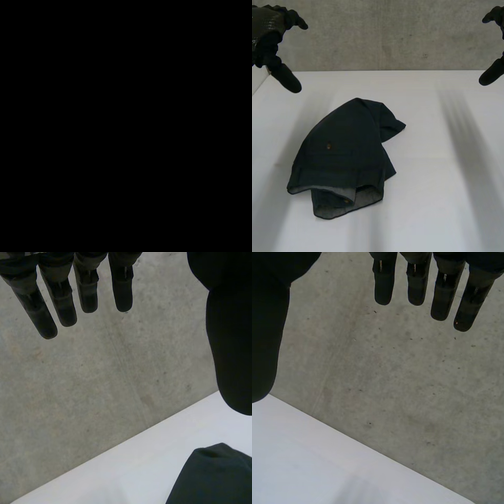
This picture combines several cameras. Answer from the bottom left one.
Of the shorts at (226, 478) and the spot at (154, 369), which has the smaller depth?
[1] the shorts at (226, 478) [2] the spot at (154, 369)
[1]
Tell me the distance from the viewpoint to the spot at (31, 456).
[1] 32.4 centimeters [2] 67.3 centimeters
[2]
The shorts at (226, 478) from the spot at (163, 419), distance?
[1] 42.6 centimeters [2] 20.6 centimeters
[1]
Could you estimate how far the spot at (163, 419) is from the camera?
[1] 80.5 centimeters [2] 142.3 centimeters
[1]
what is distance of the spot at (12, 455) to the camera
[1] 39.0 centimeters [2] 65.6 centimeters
[2]
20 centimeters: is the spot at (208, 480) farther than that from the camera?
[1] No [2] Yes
[2]
